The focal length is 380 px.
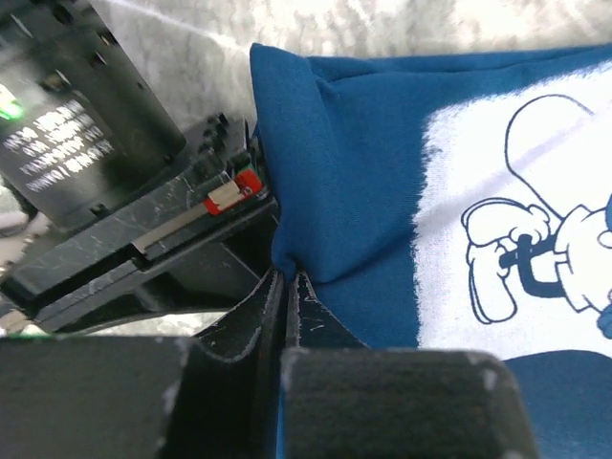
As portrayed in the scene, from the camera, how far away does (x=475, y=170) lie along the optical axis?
176 millimetres

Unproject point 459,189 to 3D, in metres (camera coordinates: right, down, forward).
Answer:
(0.073, -0.020, 0.176)

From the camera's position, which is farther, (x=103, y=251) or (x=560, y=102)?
(x=560, y=102)

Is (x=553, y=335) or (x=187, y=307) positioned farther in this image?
(x=553, y=335)

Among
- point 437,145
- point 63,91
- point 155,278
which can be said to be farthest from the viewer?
point 437,145

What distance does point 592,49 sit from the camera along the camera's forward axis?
0.176m

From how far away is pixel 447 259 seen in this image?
17.7 cm

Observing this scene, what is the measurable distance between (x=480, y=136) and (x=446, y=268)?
0.211ft

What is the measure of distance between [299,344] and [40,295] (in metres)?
0.099

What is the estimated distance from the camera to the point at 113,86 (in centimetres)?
11.4

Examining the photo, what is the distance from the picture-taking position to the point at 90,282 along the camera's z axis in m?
0.125

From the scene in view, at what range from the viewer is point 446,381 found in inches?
1.24

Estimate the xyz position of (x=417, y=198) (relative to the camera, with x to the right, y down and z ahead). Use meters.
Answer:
(0.052, -0.016, 0.173)

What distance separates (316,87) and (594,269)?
16.1 cm

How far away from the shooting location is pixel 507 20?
0.180m

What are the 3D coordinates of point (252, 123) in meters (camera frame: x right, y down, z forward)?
(-0.026, -0.055, 0.191)

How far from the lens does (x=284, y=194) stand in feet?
0.487

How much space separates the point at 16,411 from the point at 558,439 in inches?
9.41

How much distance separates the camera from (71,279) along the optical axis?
0.411 feet

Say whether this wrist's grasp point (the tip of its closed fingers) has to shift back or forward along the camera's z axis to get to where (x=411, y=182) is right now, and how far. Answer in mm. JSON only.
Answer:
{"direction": "forward", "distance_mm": 23}

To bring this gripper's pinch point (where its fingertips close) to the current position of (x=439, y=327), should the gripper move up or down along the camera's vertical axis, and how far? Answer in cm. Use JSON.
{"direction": "down", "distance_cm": 2.8}

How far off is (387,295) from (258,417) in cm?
12.0

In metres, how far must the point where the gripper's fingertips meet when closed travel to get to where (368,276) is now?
0.041

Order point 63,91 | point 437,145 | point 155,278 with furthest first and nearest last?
point 437,145
point 155,278
point 63,91

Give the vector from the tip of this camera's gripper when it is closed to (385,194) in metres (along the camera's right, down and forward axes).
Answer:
(0.043, -0.035, 0.020)

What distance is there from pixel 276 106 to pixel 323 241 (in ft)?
0.189
